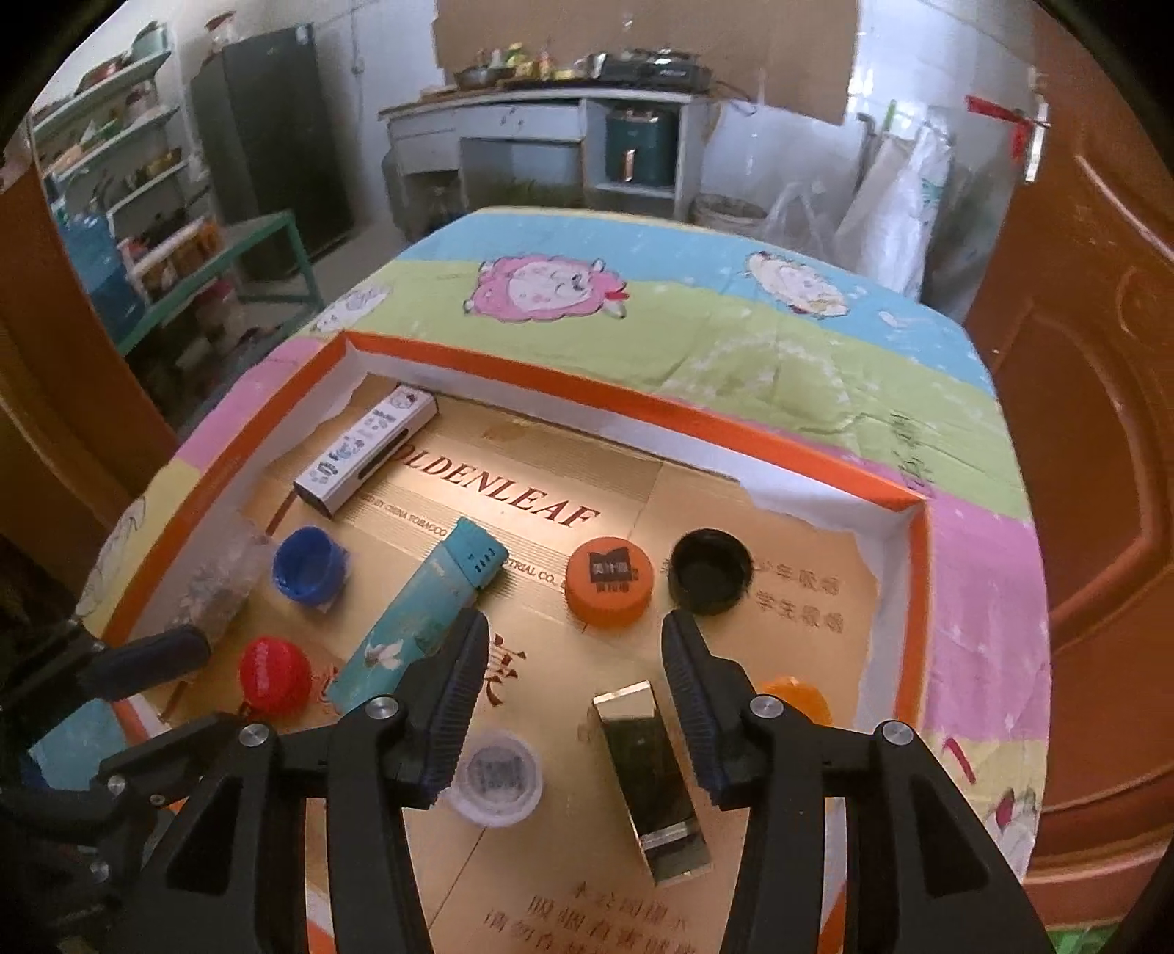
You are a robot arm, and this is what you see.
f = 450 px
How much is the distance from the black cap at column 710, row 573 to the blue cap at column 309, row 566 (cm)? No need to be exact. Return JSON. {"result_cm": 15}
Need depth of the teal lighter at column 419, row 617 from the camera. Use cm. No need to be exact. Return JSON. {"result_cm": 14}
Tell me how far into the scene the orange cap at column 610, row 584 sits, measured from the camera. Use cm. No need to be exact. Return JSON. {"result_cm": 15}
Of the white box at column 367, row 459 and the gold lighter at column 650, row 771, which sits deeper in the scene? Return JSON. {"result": "white box"}
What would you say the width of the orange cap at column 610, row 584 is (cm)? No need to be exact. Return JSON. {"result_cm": 3}
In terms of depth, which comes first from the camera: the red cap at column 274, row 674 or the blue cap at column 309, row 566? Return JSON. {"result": "red cap"}
